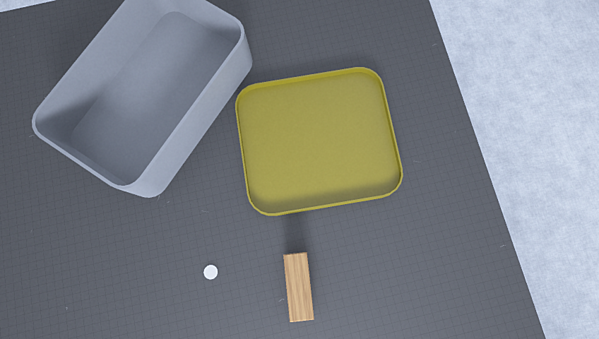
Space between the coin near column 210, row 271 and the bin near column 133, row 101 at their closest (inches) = 4.9
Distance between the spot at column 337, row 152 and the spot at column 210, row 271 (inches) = 9.6
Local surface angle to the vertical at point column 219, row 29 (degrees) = 0
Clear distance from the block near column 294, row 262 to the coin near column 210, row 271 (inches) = 3.7
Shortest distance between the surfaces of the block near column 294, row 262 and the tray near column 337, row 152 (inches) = 2.1
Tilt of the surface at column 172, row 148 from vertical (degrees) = 0
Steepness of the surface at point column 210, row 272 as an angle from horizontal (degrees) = 0
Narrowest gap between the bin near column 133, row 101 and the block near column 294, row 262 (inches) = 7.7
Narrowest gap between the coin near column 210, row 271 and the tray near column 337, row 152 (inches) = 3.7
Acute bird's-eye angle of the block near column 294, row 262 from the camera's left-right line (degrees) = 84
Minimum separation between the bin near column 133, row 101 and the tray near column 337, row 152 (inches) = 0.5
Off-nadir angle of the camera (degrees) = 12
